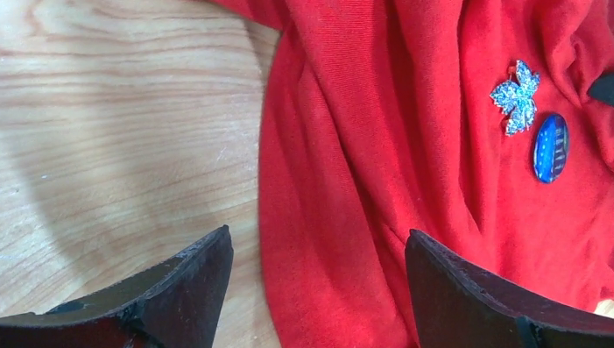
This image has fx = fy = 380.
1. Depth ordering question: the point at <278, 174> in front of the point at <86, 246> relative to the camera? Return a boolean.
false
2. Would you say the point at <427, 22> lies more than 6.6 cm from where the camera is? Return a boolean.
true
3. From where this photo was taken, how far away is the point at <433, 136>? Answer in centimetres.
around 15.0 cm
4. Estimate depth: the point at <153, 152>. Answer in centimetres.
around 13.9 cm
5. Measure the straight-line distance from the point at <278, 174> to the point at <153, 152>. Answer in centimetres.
around 4.7 cm
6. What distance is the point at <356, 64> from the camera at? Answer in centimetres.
around 14.0 cm
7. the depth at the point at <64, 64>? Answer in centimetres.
around 12.5 cm
